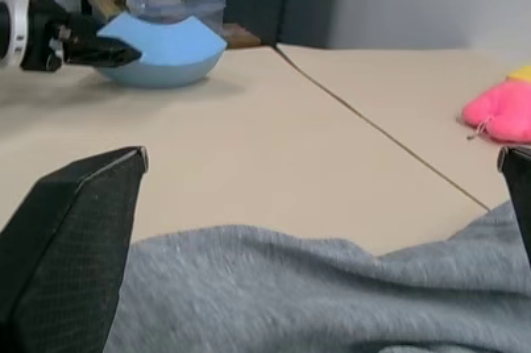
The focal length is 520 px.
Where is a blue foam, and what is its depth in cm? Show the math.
Position in the image: (170, 48)
Opposite edges: (159, 87), (163, 24)
Apparent size = sqrt((163 - 159)**2 + (87 - 24)**2) = 63 px
Physical size ~ 6.5 cm
Distance = focal length * physical size / apparent size = 520 * 6.5 / 63 = 53.7 cm
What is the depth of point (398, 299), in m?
0.245
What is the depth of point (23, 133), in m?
0.421
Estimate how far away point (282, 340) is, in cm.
20.5
